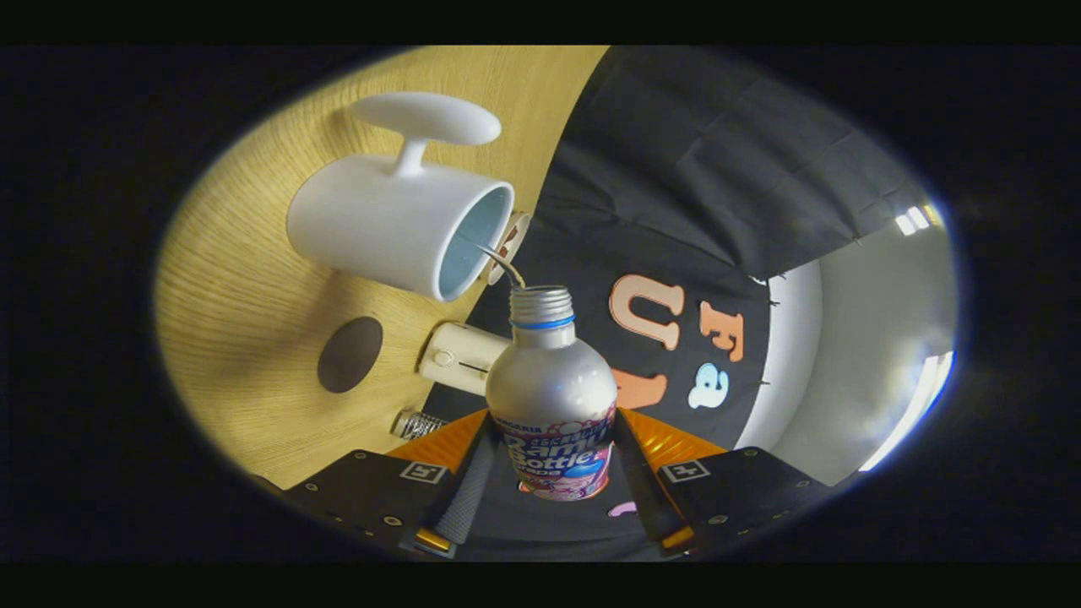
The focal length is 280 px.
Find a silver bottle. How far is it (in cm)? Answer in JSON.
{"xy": [550, 391], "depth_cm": 10.8}
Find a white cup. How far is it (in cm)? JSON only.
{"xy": [388, 214], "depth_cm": 8.9}
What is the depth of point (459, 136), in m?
0.071
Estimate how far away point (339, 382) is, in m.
0.228
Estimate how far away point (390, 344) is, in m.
0.337
